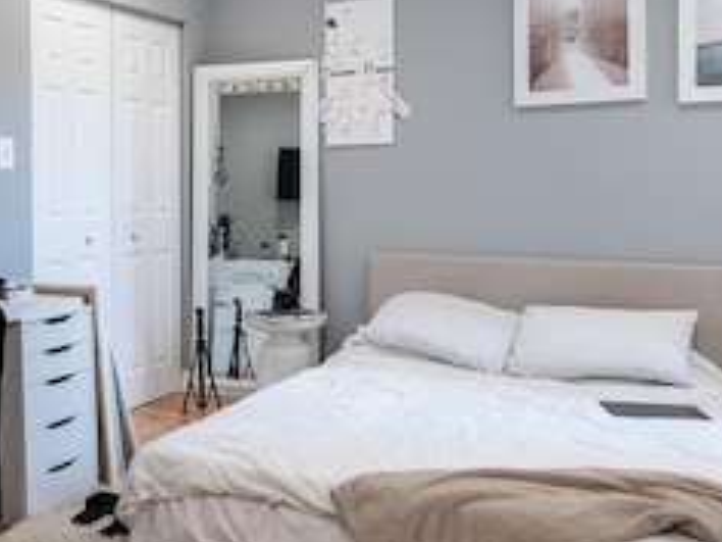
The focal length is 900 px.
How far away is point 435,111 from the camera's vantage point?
4.80 metres

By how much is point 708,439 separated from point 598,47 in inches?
82.0

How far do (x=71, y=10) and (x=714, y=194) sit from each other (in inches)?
123

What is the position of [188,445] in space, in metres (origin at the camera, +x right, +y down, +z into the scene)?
(-0.57, 0.56, 2.93)

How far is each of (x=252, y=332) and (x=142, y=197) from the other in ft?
3.14

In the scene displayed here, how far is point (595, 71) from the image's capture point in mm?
4481

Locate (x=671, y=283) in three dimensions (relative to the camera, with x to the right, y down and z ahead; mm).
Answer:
(1322, 32, 4376)

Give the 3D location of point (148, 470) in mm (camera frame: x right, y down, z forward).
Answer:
(-708, 647, 2945)

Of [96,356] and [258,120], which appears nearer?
[96,356]

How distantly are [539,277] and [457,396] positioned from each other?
1.17 m

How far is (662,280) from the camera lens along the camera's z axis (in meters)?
4.39

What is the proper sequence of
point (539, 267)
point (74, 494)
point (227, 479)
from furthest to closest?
point (539, 267), point (74, 494), point (227, 479)

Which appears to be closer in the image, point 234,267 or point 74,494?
point 74,494

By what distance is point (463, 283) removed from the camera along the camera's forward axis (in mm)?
4676

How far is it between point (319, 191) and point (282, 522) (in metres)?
2.60

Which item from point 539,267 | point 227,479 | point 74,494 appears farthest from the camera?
point 539,267

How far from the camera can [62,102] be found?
13.8 ft

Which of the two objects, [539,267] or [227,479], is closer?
[227,479]

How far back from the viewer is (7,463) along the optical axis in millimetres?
3260

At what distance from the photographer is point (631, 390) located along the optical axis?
3.80 meters

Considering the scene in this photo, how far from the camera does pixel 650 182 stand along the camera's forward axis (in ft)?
14.6

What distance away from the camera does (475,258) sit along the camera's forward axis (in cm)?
468

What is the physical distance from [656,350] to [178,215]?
2609mm
